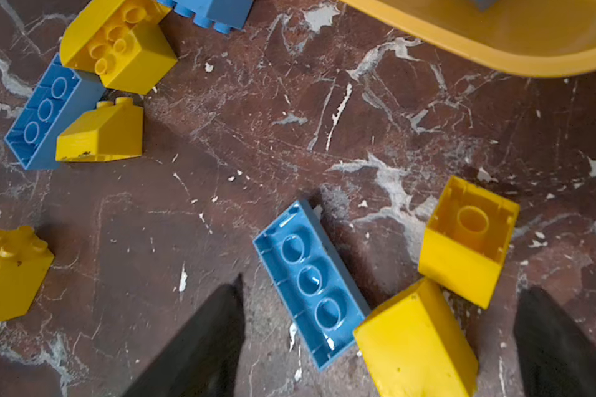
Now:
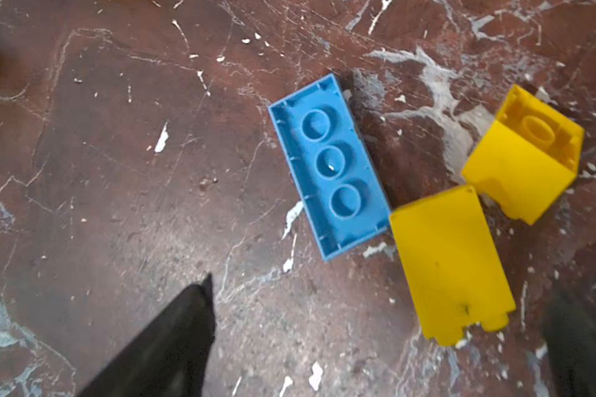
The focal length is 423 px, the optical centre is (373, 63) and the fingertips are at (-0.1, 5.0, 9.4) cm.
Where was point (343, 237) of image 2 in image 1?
[334, 345]
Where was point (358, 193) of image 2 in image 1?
[337, 304]
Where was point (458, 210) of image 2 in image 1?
[409, 315]
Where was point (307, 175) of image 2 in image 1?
[294, 294]
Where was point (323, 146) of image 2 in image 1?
[302, 266]
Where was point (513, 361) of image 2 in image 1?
out of view
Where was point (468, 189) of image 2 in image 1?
[419, 291]
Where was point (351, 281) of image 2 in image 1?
[350, 382]
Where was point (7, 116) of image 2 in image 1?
[69, 282]
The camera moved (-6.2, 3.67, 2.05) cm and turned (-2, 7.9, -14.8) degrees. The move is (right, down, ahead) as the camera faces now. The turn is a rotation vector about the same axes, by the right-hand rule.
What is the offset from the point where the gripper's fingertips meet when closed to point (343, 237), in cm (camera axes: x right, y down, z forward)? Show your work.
Match in image 1: (334, 345)
Lens distortion: small
Without the rotation = (334, 345) rotated by (2, -7.9, 14.8) degrees = (206, 307)
Disparity in x = 206 - 343 = -137 px
Pixels from centre = 206 - 373 = -167 px
Depth = (focal length * move right - pixels from centre * move ahead) / disparity = (423 * (-6.2) - (-167) * 2.05) / (-137) = (-2622.6 - (-342.35)) / (-137) = -2280.25 / (-137) = 16.6 cm
Right of the camera ~ -1.1 cm
Down from the camera ~ 6.4 cm
Offset = (right, down, depth) - fingertips = (-1.1, 6.4, 16.6) - (-0.1, 5.0, 9.4) = (-1.0, 1.4, 7.2) cm
If I closed now, would that point be between the fingertips? no
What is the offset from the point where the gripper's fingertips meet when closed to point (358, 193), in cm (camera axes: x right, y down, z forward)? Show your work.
Match in image 1: (337, 304)
Lens distortion: small
Without the rotation = (337, 304) rotated by (2, -7.9, 14.8) degrees = (219, 267)
Disparity in x = 219 - 358 = -139 px
Pixels from centre = 219 - 373 = -154 px
Depth = (focal length * move right - pixels from centre * move ahead) / disparity = (423 * (-6.2) - (-154) * 2.05) / (-139) = (-2622.6 - (-315.7)) / (-139) = -2306.9 / (-139) = 16.6 cm
Right of the camera ~ -0.6 cm
Down from the camera ~ 4.7 cm
Offset = (right, down, depth) - fingertips = (-0.6, 4.7, 16.6) - (-0.1, 5.0, 9.4) = (-0.5, -0.3, 7.2) cm
If I closed now, would that point be between the fingertips? no
